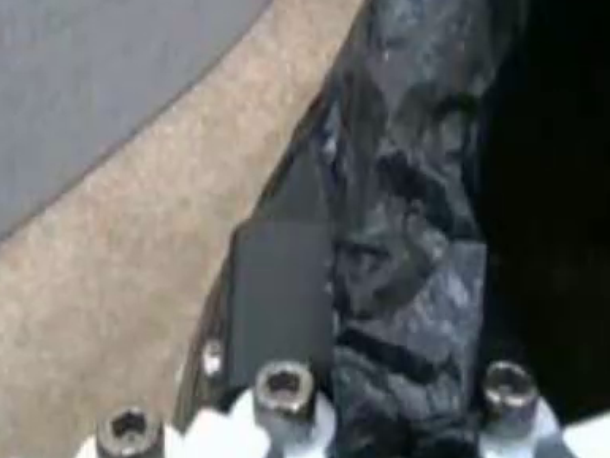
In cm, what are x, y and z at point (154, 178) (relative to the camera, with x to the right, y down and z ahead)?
(-12.5, -3.2, 64.2)

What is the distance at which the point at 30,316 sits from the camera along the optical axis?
1.829ft

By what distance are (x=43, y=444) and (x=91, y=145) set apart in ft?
0.62

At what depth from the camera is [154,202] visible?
2.061 feet

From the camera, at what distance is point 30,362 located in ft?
1.77

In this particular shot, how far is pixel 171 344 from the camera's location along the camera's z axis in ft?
1.85

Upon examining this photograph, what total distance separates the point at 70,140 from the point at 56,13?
9.2 cm

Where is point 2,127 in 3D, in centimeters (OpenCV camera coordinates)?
(-21.1, -5.3, 53.0)

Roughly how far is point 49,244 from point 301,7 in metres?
0.33

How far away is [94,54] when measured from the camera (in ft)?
1.87

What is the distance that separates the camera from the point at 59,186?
0.61 meters

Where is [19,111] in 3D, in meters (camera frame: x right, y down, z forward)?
(-0.201, -0.062, 0.538)

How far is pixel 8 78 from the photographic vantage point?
0.52 meters

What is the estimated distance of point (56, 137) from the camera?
0.58m

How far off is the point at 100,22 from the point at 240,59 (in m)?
0.19

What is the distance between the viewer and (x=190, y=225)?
62.2 cm
